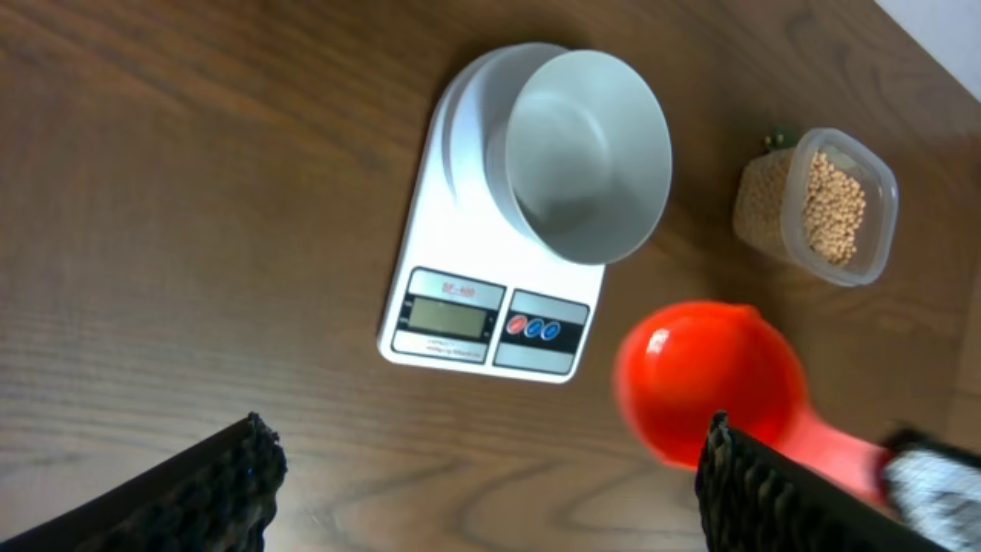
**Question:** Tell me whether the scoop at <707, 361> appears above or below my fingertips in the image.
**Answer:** above

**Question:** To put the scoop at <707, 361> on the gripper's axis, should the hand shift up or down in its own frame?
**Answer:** down

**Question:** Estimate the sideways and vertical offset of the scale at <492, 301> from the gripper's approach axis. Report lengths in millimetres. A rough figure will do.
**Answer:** 1 millimetre to the left, then 88 millimetres down

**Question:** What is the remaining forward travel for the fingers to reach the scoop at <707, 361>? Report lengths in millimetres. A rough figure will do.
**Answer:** about 86 millimetres

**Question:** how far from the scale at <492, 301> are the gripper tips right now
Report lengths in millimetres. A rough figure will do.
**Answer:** about 235 millimetres

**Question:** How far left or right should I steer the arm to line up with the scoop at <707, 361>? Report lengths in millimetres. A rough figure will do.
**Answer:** 82 millimetres to the right

